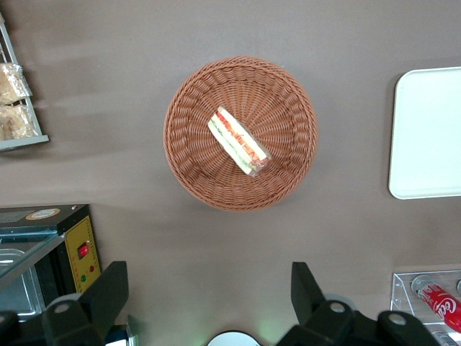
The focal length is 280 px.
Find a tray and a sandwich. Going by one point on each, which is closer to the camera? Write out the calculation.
Tray: pixel (430, 132), depth ≈ 57.4 cm
Sandwich: pixel (239, 142), depth ≈ 48.9 cm
Comparison: 48.9 < 57.4
Answer: sandwich
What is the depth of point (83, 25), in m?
0.539
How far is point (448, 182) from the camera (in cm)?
59.9
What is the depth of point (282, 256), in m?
0.654
